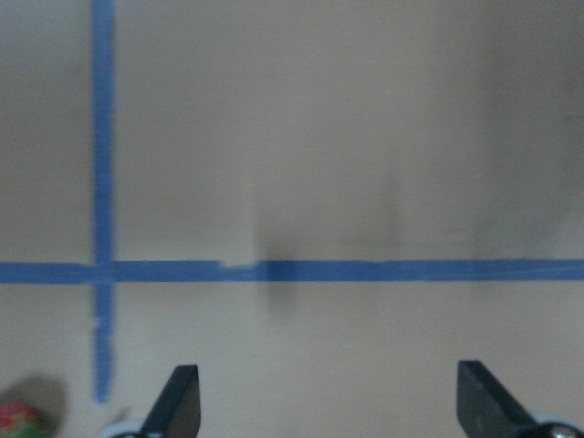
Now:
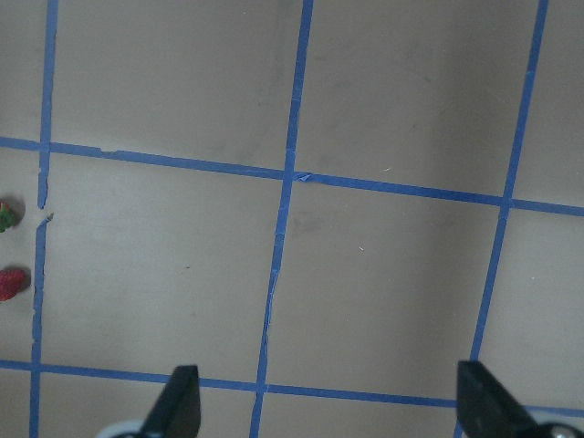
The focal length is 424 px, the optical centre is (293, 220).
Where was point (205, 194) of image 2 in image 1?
[452, 329]
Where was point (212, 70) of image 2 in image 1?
[449, 60]
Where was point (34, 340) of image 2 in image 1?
out of view
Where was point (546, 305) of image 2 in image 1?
out of view
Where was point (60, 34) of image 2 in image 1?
[117, 28]
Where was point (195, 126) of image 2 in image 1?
[421, 186]
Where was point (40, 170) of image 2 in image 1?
[98, 322]
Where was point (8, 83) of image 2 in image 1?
[19, 149]
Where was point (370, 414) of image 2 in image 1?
out of view
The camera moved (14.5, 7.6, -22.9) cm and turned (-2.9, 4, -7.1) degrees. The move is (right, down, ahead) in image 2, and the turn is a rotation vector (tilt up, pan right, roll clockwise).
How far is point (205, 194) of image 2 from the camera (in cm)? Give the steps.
Match in image 1: (452, 329)
Lens distortion: small
Corrected for the turn = (452, 329) rotated by (2.9, -4, 7.1) degrees = (405, 321)
Disparity in x = 405 - 205 = 200 px
Pixels from centre = 405 - 293 = 112 px
Depth = (focal length * move right - pixels from centre * move ahead) / disparity = (424 * 14.5 - 112 * (-22.9)) / 200 = (6148 - (-2564.8)) / 200 = 8712.8 / 200 = 43.6 cm
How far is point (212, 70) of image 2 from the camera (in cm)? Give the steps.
Match in image 1: (449, 60)
Lens distortion: small
Corrected for the turn = (449, 60) rotated by (2.9, -4, 7.1) degrees = (438, 58)
Disparity in x = 438 - 212 = 226 px
Pixels from centre = 438 - 293 = 145 px
Depth = (focal length * move right - pixels from centre * move ahead) / disparity = (424 * 14.5 - 145 * (-22.9)) / 226 = (6148 - (-3320.5)) / 226 = 9468.5 / 226 = 41.9 cm
